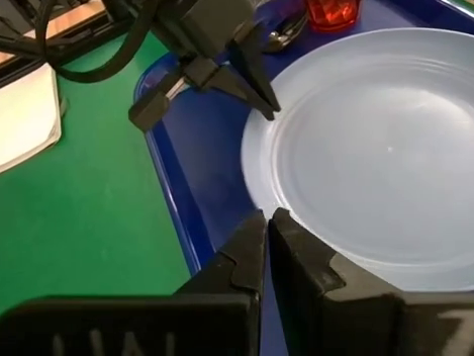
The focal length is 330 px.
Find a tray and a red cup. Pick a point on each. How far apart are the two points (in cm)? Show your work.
Tray: pixel (194, 139), depth ≈ 35.9 cm
Red cup: pixel (326, 15), depth ≈ 38.2 cm
Gap in the image plane ≈ 21.1 cm
Depth gap = 38.2 - 35.9 = 2.3 cm
Total distance = sqrt(gap in the image plane^2 + depth gap^2) = sqrt(21.1^2 + 2.3^2) = 21.2 cm
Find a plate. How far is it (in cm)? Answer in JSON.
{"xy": [407, 154], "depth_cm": 27.6}
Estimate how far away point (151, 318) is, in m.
0.03
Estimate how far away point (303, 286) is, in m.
0.06
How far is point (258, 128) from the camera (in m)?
0.30
